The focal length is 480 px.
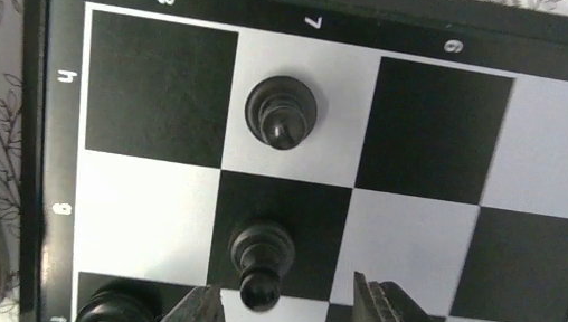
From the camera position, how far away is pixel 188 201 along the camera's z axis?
0.115 m

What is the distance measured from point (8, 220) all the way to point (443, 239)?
11.7cm

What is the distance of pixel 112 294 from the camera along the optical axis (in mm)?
119

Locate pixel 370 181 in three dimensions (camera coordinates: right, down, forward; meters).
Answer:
(0.021, 0.005, 0.114)

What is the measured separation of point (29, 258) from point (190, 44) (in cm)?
6.7

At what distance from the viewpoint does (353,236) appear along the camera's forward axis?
0.119m

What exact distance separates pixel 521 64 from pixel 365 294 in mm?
62

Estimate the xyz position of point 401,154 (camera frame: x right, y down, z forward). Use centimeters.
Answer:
(2.8, -0.2, 11.2)

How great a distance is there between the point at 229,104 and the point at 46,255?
0.195ft

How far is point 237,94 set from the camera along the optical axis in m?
0.107

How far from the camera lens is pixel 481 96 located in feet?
0.355

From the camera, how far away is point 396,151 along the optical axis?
112mm

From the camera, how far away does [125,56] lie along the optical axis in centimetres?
10.4

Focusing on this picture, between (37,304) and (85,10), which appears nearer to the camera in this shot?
(85,10)

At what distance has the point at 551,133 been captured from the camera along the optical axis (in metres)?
0.111

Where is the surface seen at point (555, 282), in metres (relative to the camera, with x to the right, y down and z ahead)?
(0.070, 0.031, 0.124)

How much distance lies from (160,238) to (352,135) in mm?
53

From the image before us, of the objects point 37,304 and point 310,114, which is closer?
point 310,114

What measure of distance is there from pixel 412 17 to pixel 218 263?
74 millimetres

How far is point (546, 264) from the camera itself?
0.122 metres
